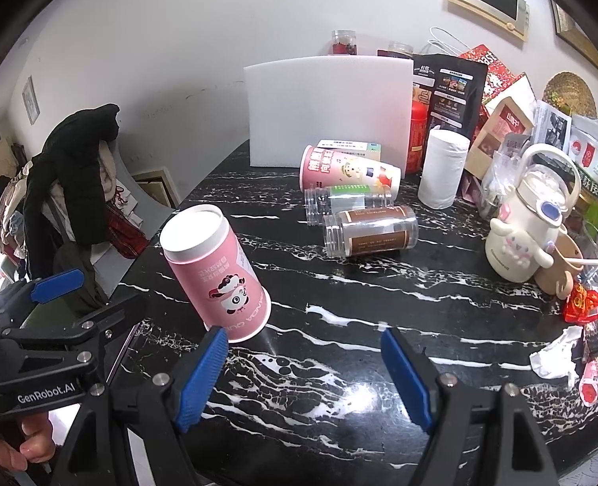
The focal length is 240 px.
**Where in the image can you see a white board?**
x=329, y=108

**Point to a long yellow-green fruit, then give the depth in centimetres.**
There isn't a long yellow-green fruit in this view.

**Find the brown-labelled jar. Give the pixel, then the depth in centimetres.**
x=371, y=232, 28.7 centimeters

